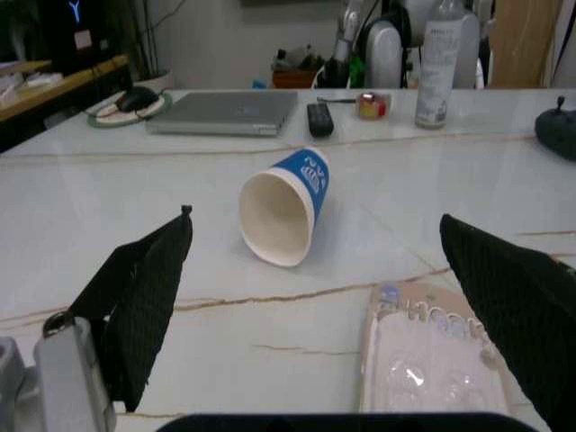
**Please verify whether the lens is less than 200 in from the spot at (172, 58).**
yes

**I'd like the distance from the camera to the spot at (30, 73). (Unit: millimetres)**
approximately 1317 mm

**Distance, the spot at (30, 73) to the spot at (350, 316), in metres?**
approximately 1.704 m

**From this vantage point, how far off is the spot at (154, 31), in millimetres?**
approximately 2398 mm

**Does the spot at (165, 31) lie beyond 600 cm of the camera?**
no

